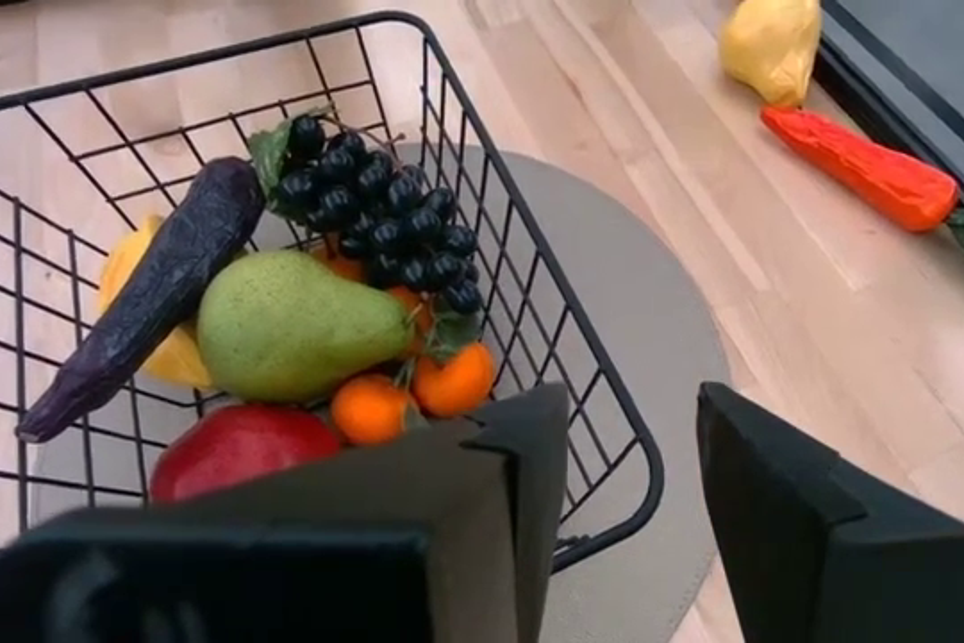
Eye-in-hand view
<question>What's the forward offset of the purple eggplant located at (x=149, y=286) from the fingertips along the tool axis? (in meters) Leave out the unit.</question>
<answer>0.148</answer>
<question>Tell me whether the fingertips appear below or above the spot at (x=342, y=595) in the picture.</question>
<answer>above</answer>
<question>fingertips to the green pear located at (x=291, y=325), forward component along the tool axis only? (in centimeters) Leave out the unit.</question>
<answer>15.1</answer>
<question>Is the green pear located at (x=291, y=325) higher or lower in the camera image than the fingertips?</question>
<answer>higher</answer>
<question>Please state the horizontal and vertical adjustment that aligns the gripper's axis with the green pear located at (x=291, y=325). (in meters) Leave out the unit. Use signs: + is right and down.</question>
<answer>[-0.137, 0.039]</answer>
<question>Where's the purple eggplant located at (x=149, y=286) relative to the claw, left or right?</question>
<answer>left</answer>
